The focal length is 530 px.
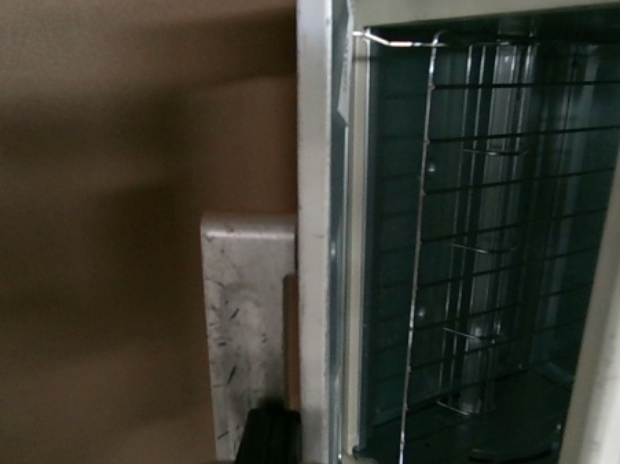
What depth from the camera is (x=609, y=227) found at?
0.146m

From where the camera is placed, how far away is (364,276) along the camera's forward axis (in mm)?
308

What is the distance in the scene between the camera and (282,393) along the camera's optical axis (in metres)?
0.150

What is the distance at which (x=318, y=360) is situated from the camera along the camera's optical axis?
13.4 cm

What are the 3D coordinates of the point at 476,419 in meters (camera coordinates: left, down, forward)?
(-0.120, 0.136, 0.377)

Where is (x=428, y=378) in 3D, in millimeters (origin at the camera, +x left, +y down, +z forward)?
(-83, 103, 369)

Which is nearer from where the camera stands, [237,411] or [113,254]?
[237,411]

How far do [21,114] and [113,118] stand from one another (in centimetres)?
4.0

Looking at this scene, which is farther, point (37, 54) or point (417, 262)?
point (417, 262)

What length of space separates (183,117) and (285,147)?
0.061m

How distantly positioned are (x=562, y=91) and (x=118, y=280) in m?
0.298

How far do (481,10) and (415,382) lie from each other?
0.847ft

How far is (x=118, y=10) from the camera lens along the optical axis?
249 mm

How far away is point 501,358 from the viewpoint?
39.6 centimetres

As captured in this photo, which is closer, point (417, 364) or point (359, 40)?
point (359, 40)

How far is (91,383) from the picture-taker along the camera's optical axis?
29.1cm

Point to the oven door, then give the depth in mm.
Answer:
(314, 194), 125 mm

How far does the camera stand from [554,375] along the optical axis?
0.415 metres
